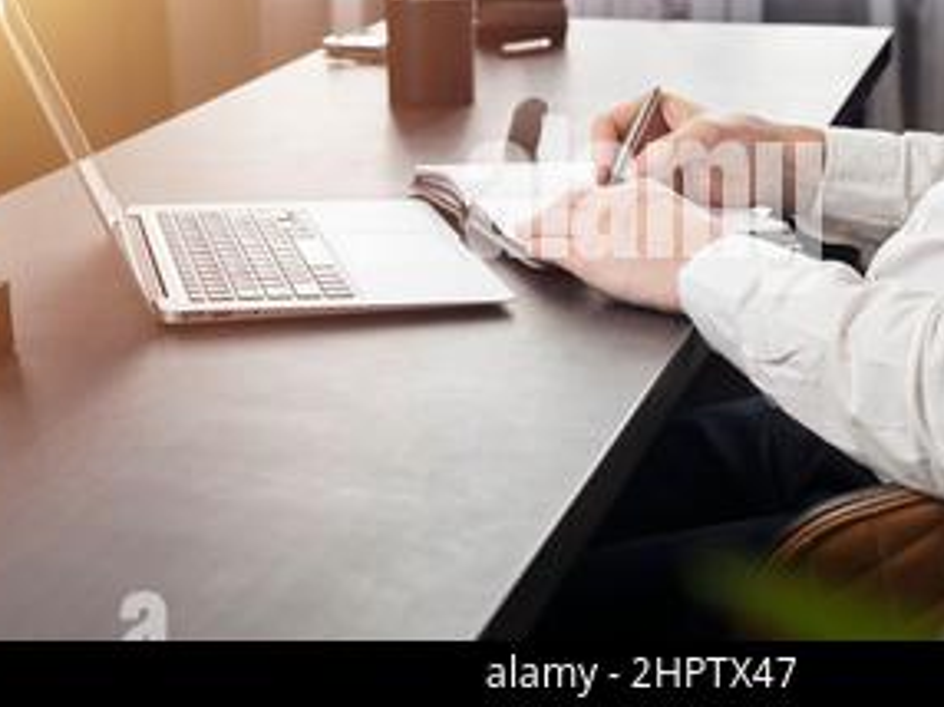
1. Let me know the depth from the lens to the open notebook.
1.91 metres
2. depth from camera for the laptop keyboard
1.78 metres
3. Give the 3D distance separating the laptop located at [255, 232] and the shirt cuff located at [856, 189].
0.48 metres
